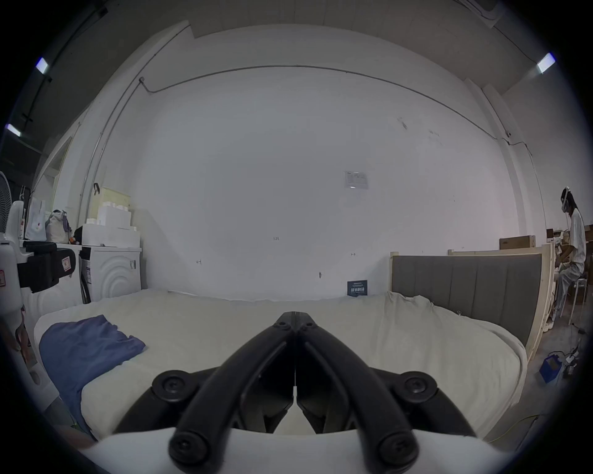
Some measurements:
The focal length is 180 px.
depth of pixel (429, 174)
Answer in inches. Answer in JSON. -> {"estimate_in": 58.0}
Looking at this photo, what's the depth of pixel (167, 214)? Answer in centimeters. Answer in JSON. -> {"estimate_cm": 130.9}
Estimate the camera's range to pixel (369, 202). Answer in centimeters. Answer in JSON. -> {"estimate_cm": 140.4}
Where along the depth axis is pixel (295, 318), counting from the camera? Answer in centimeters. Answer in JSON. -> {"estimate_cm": 10.1}
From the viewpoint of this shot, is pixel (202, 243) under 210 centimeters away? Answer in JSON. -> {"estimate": true}
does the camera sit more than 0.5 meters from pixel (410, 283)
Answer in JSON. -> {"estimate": true}
